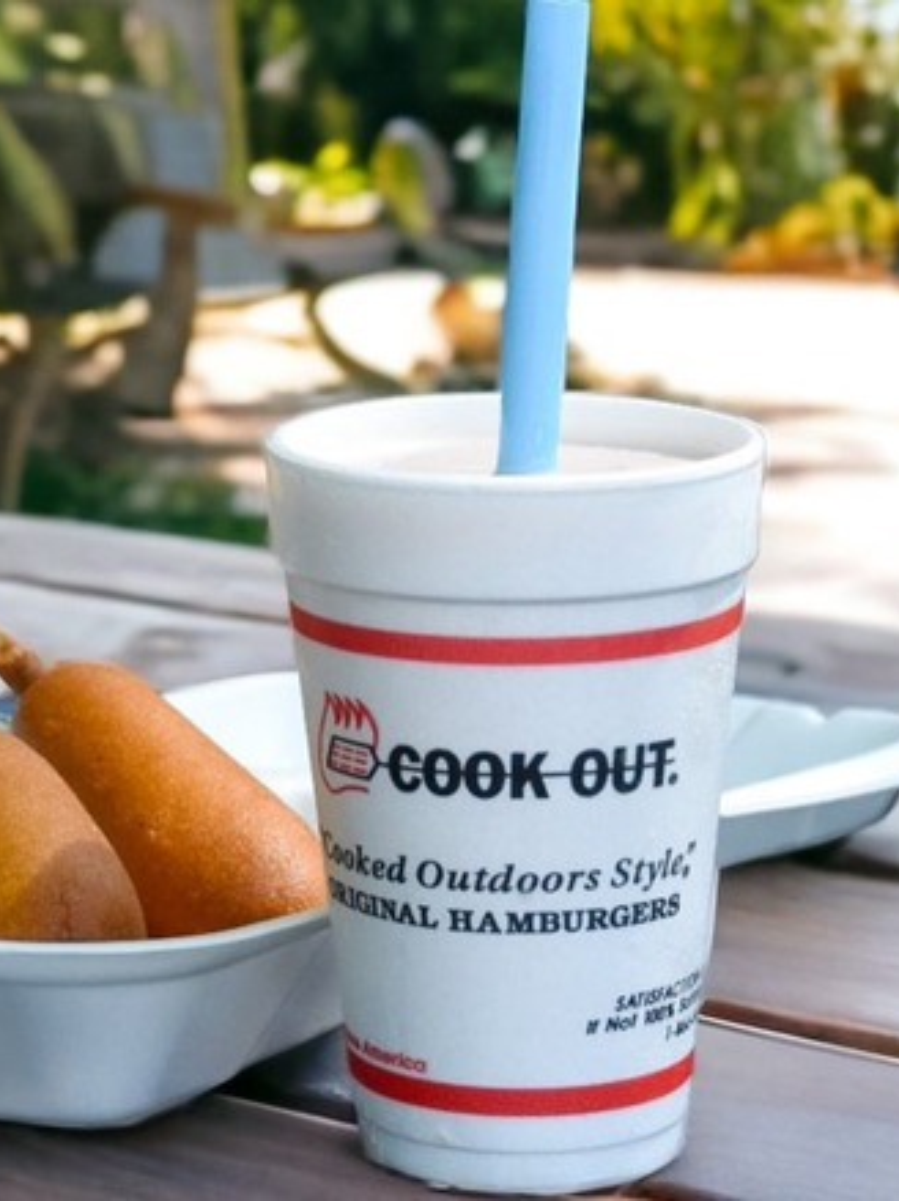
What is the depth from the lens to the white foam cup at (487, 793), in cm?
62.2
